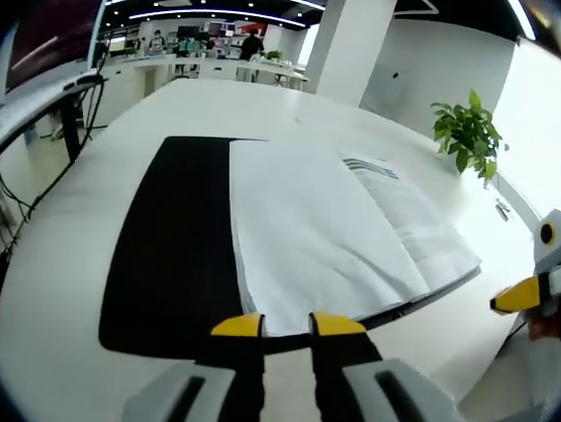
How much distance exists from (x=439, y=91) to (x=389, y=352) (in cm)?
311.9

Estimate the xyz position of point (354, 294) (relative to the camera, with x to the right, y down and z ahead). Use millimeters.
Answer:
(62, 71, 163)

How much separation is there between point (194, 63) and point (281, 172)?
230.5 centimetres

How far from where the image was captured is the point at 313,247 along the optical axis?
7.71 inches

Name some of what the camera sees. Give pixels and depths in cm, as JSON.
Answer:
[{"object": "blank page", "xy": [305, 238], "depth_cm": 20.3}]

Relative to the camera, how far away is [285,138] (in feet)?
1.29

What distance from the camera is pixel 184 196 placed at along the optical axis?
21.4 cm

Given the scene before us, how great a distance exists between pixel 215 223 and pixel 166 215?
0.05 metres

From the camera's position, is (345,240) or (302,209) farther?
(302,209)

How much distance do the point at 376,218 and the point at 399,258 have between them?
63 mm

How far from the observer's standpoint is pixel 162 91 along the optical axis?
1.839 ft

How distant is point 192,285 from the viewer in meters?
0.15

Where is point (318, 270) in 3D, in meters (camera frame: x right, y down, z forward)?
(0.033, 0.052, 0.177)

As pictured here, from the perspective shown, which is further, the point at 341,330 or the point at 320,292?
the point at 320,292

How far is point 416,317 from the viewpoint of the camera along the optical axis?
159 millimetres

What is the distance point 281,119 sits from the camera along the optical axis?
19.04 inches

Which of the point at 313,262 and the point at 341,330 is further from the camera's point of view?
the point at 313,262

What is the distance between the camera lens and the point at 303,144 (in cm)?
38.0
